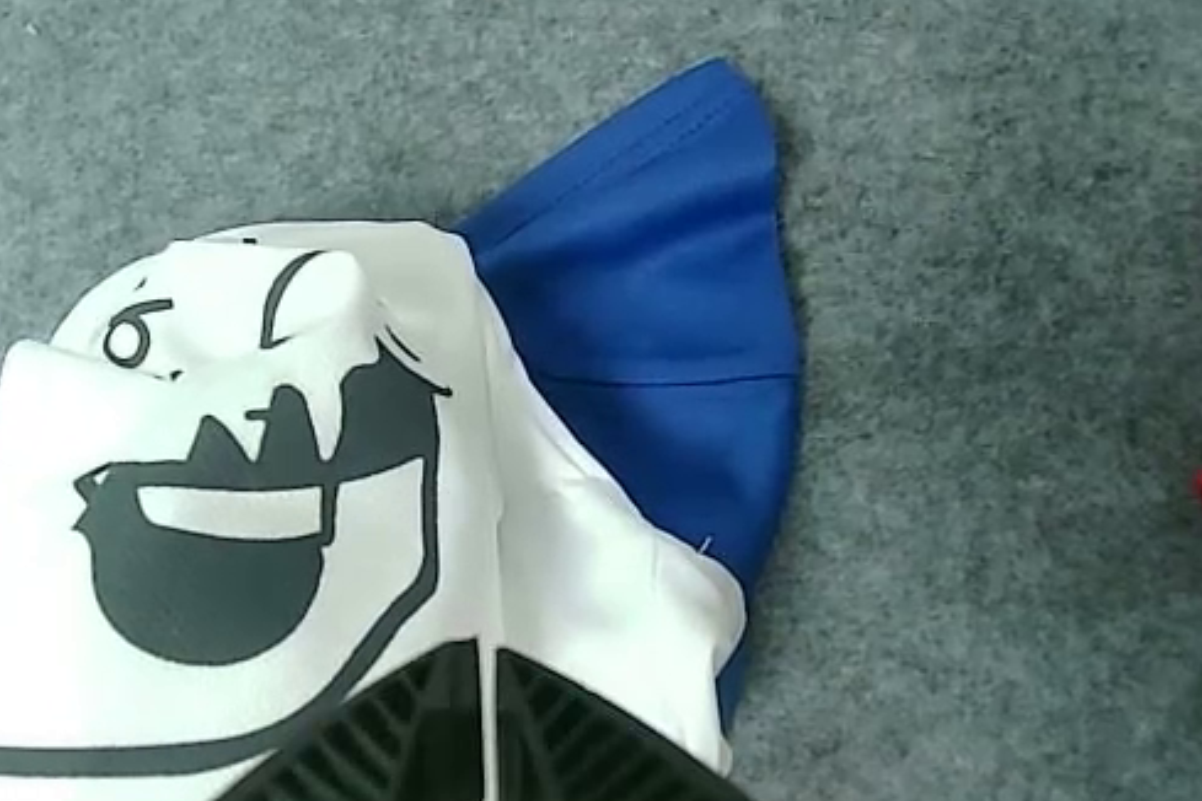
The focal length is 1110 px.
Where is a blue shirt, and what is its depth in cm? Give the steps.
Position in the image: (657, 313)
Opposite edges: (592, 131), (781, 509)
Size in the image = √((781 − 592)² + (509 − 131)²) = 423 px
Physical size ≈ 10.5 cm
Depth = focal length × physical size ÷ size in the image = 1110 × 10.5 ÷ 423 = 27.6 cm
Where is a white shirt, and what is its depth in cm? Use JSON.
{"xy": [256, 534], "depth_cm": 18.8}
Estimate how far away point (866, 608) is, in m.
0.261
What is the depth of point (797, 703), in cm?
26.2
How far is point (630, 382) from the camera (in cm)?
27.2
